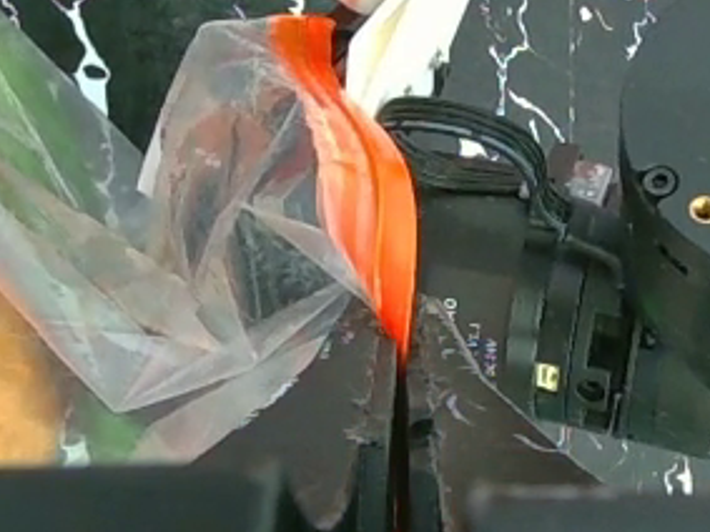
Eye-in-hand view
depth at pixel (595, 13) (mm) = 432
depth at pixel (673, 274) (mm) = 139
depth at pixel (18, 181) (mm) = 293
depth at pixel (327, 352) (mm) = 117
depth at pixel (538, 350) (mm) = 198
depth at pixel (141, 109) (mm) = 317
